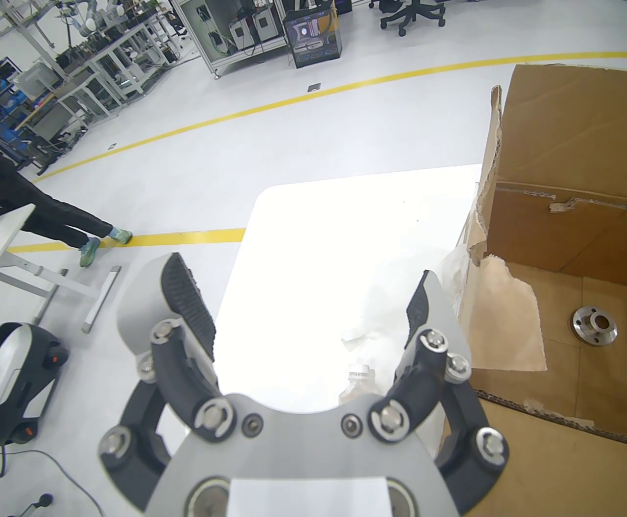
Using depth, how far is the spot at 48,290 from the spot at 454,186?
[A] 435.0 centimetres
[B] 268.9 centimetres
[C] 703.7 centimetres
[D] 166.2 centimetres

[B] 268.9 centimetres

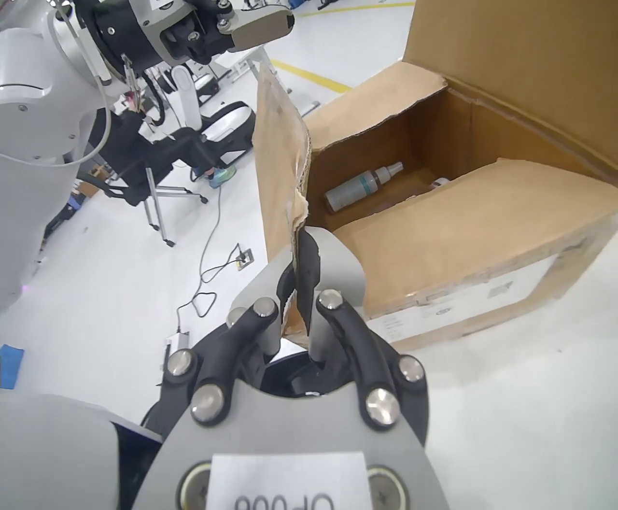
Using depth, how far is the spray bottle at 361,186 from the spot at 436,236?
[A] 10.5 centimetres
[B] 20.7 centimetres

[B] 20.7 centimetres

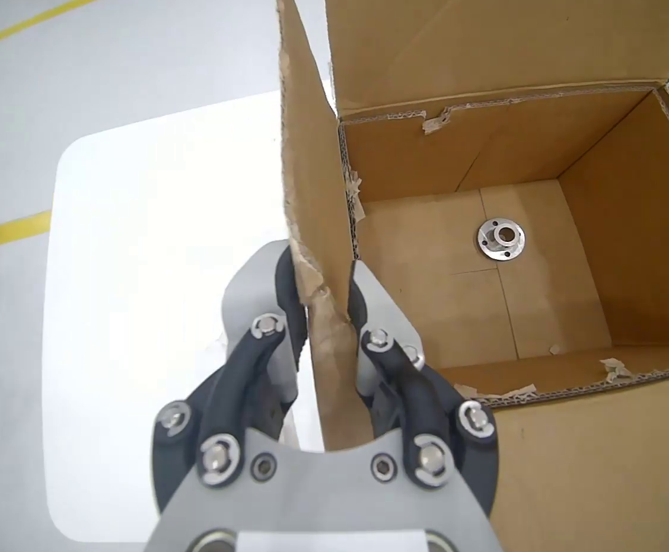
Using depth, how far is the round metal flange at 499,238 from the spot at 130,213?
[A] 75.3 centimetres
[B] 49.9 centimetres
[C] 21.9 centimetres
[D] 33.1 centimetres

[B] 49.9 centimetres

